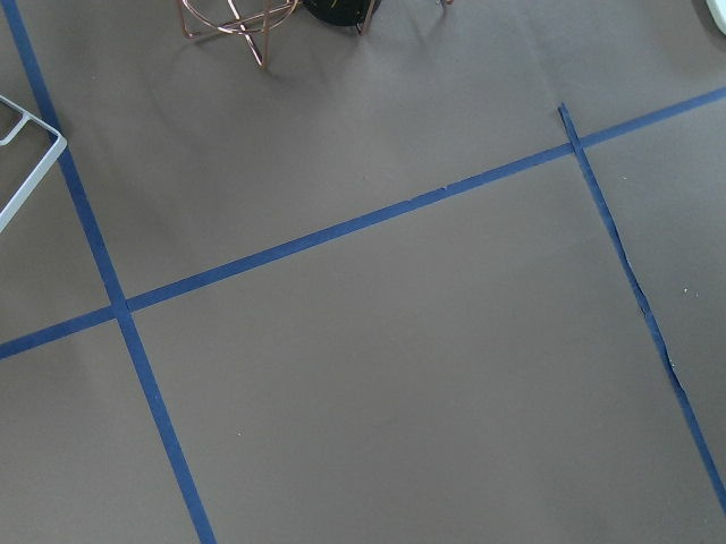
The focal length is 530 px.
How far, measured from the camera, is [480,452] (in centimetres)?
42.3

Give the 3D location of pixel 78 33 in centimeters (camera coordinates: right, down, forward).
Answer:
(-21.6, -18.3, 39.8)

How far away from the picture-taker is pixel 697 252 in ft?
1.593

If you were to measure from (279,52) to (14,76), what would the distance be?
0.196 meters

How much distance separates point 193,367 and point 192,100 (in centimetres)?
20.5

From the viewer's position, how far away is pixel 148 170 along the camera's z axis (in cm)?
39.6

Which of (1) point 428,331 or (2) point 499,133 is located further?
(2) point 499,133

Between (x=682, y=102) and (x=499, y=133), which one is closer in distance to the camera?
(x=499, y=133)

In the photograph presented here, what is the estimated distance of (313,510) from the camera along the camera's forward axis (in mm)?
391

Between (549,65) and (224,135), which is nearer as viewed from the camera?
(224,135)

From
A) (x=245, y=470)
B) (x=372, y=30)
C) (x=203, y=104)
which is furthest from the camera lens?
(x=372, y=30)

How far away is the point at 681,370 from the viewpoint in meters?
0.467

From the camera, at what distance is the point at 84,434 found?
366mm

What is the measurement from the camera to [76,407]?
36.7cm

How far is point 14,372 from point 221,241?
0.166 metres

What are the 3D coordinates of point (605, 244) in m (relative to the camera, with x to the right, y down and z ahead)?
(0.215, -0.028, 0.469)

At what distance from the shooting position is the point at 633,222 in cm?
47.6

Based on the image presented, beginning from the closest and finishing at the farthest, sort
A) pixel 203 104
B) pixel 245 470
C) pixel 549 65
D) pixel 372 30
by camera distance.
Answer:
pixel 245 470 → pixel 203 104 → pixel 372 30 → pixel 549 65

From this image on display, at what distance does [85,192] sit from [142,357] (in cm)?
12.8

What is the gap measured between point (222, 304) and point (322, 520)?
177mm

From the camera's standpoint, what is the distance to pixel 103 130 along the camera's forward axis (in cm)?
39.3

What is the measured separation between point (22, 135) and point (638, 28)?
541mm

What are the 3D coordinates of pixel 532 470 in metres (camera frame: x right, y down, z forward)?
(0.138, 0.160, 0.430)
